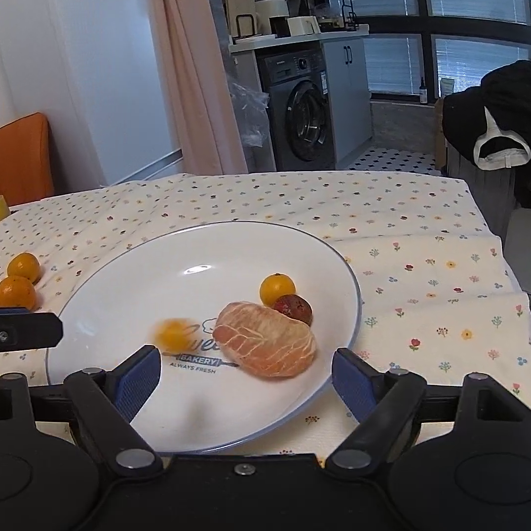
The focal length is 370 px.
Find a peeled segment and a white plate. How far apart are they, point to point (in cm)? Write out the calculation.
Peeled segment: pixel (271, 345), depth ≈ 20.0 cm
White plate: pixel (210, 405), depth ≈ 20.2 cm
Gap in the image plane ≈ 5.1 cm
Depth gap = 20.2 - 20.0 = 0.2 cm
Straight-line distance = √(gap in the image plane² + depth gap²) = √(5.1² + 0.2²) = 5.1 cm
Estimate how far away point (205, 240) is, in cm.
30.5
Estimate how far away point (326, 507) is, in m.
0.045
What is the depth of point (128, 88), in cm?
101.4
